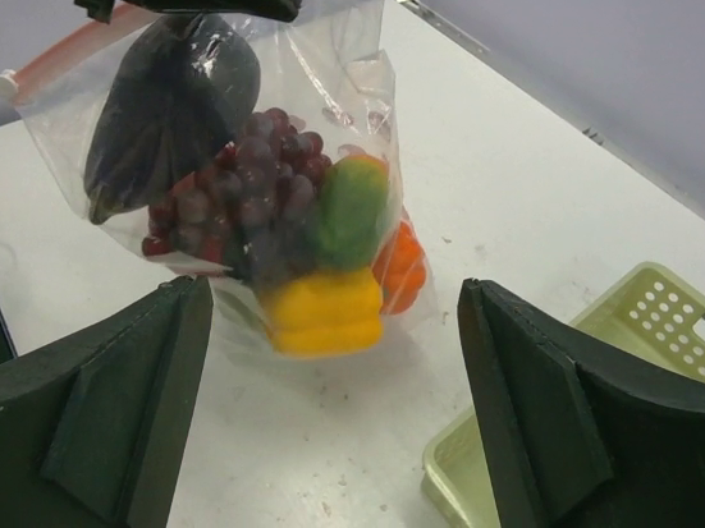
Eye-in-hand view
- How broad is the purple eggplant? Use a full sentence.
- The true width of the purple eggplant is 2.6 inches.
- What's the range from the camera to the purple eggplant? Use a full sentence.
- The camera depth at the purple eggplant is 11.9 inches.
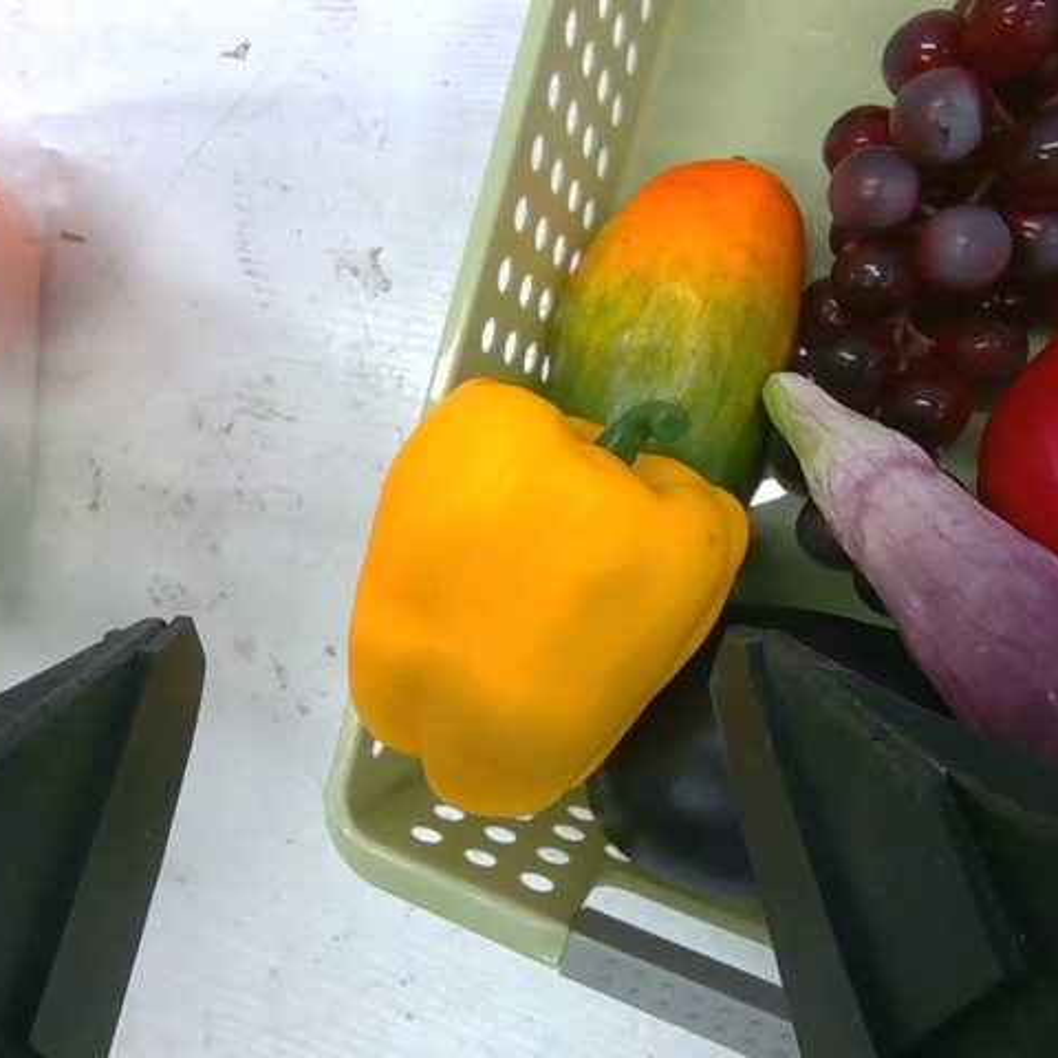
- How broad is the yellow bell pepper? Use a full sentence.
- The true width of the yellow bell pepper is 3.5 inches.
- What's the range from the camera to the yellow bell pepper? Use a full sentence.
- The camera depth at the yellow bell pepper is 6.6 inches.
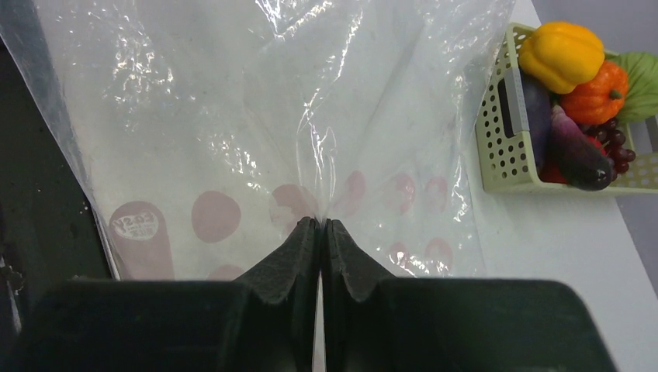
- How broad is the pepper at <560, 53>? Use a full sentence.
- The true width of the pepper at <560, 53> is 3.4 inches.
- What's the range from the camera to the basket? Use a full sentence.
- The camera depth at the basket is 16.0 inches.
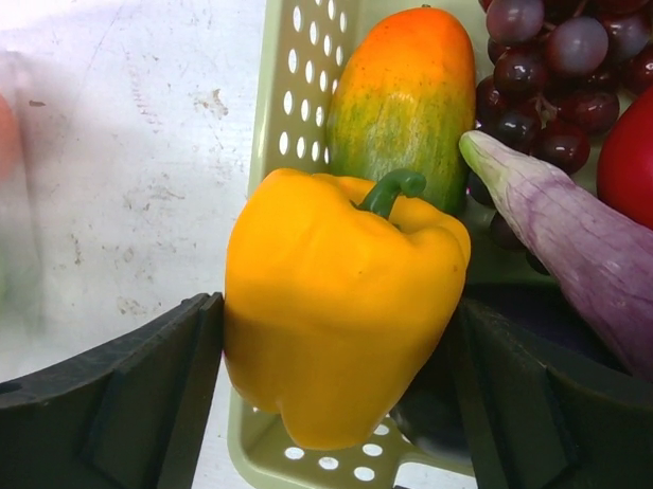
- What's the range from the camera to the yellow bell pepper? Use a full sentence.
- The camera depth at the yellow bell pepper is 4.7 inches.
